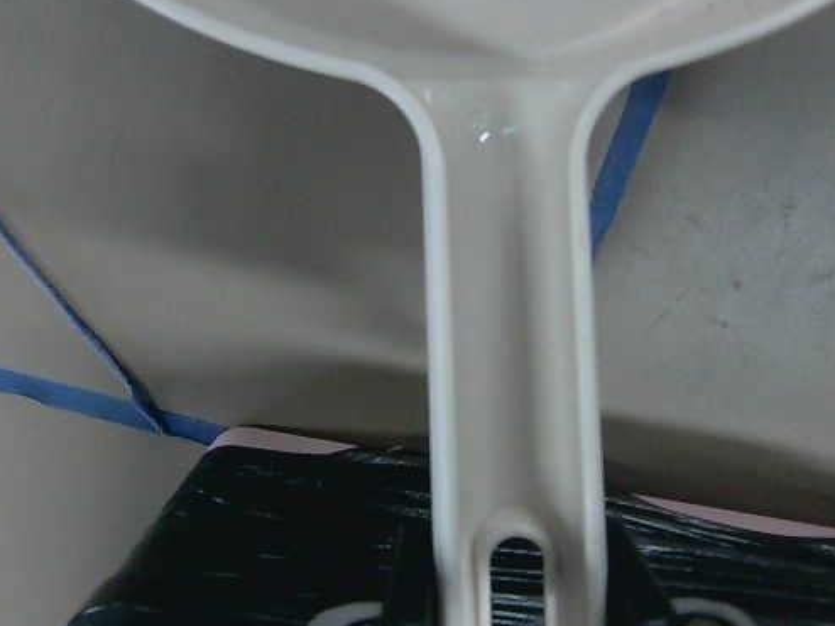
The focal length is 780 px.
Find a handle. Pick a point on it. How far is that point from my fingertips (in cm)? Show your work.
Where the fingertips would meet: at (511, 572), depth ~ 16.0 cm
Handle: at (516, 415), depth ~ 14.4 cm
Ahead = object depth - fingertip depth = 14.4 - 16.0 = -1.6 cm
Right of the fingertips ~ 0.0 cm
Down from the fingertips ~ -3.5 cm
Straight-line distance = sqrt(ahead**2 + right**2 + down**2) = sqrt((-1.6)**2 + 0.0**2 + (-3.5)**2) = 3.8 cm
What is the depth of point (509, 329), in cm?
14.5
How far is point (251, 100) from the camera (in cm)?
23.9
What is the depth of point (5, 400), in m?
0.269
